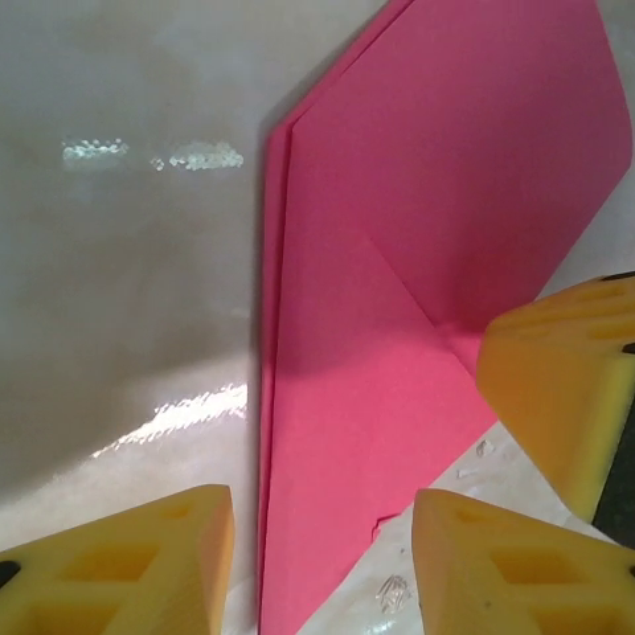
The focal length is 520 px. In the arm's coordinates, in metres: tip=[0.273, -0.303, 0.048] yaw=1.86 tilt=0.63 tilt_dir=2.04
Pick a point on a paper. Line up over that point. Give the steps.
Paper: at (441, 171)
Spot straight below the gripper: (238, 429)
Offset right in the image ≈ 0.057 m
Offset up in the image ≈ 0.056 m
Image right, in the arm's axes = (cos(yaw), sin(yaw)) = (cos(1.86), sin(1.86)) = (-0.285, 0.958)
Image up, in the arm's axes = (-sin(yaw), cos(yaw)) = (-0.958, -0.285)
Move = offset right * image right + offset up * image up = 0.057 * (-0.285, 0.958) + 0.056 * (-0.958, -0.285) = (-0.070, 0.039) m
New position = tip + move = (0.273, -0.303) + (-0.070, 0.039) = (0.203, -0.264) m
Length of the move = sqrt((-0.070)^2 + 0.039^2) = 0.080 m
Lined up before the move (within 0.02 m)? 0.080 >= 0.02, so no
